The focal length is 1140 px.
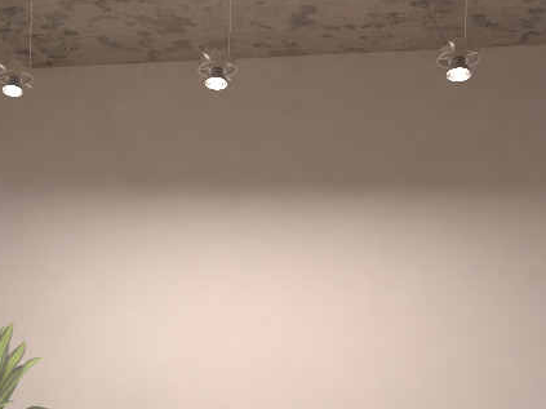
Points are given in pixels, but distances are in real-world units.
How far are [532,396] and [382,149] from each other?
44.6 inches

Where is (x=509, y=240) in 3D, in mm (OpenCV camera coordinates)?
(874, 137, 4293)

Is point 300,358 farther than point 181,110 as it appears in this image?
No

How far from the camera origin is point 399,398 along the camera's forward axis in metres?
4.26

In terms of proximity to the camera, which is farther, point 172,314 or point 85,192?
point 85,192

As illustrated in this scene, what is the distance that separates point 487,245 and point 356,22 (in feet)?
3.23

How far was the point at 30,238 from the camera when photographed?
5.02 m

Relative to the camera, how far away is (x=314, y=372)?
440cm

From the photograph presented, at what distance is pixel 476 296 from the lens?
4.27 meters

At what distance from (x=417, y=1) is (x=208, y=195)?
3.90 ft

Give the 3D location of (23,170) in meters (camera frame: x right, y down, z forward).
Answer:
(-1.13, -0.15, 5.13)

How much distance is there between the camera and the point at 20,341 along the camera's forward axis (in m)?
4.88

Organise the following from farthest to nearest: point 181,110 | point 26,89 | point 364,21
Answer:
point 26,89
point 181,110
point 364,21

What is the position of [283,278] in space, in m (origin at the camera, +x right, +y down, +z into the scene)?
(0.04, 0.29, 4.55)

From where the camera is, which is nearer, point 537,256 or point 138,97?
point 537,256

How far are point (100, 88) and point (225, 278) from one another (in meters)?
1.11

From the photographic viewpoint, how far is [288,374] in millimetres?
4430

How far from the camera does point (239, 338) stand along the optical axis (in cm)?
454

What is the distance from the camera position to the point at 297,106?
4.75 meters

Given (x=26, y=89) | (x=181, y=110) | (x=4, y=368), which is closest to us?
(x=4, y=368)

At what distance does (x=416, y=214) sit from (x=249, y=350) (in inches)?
33.1

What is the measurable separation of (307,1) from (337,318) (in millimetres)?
1206

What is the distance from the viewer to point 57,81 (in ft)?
17.1
